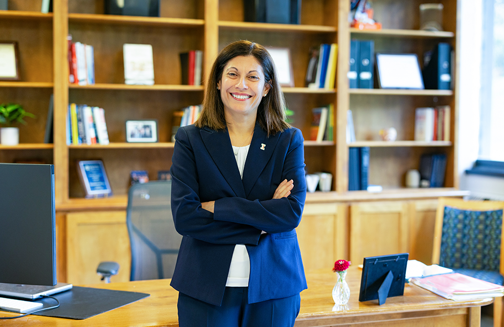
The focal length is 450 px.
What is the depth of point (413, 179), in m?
3.891
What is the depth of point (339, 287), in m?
1.628
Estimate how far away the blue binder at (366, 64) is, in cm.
356.2
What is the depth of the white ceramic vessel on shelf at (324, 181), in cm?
357.4
